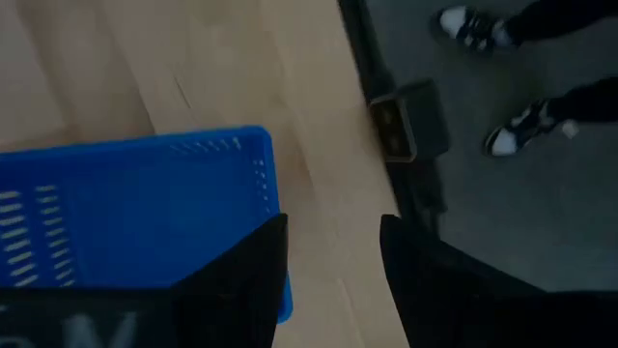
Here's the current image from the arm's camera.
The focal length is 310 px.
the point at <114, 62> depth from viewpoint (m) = 0.205
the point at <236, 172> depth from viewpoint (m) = 0.222
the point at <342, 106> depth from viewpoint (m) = 0.230
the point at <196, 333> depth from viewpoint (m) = 0.037
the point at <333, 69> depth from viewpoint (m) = 0.227
